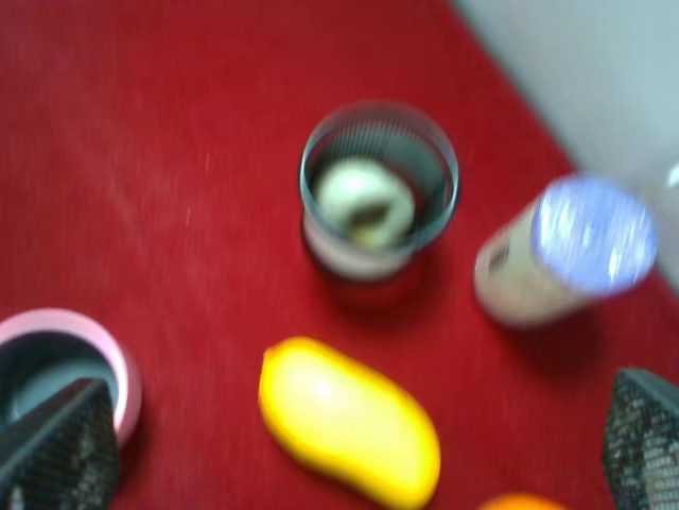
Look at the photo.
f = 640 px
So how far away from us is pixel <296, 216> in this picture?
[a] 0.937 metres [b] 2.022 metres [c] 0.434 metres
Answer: [c]
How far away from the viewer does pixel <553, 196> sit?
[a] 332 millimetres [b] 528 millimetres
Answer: [a]
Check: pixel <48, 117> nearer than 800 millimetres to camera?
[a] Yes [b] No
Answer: [a]
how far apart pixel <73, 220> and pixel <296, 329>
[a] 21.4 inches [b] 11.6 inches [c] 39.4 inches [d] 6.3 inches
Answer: [d]
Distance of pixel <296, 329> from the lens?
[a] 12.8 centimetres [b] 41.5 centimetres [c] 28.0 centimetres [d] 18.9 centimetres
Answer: [b]
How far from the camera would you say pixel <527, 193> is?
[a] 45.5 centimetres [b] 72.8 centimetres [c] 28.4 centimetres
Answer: [a]
